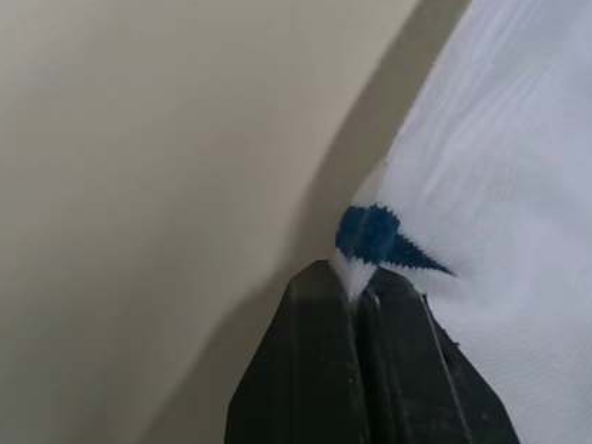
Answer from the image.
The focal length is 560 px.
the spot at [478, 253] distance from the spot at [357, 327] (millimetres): 34
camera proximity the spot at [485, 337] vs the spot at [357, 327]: spot at [357, 327]
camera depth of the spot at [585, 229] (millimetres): 109
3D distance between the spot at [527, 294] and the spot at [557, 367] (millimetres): 15
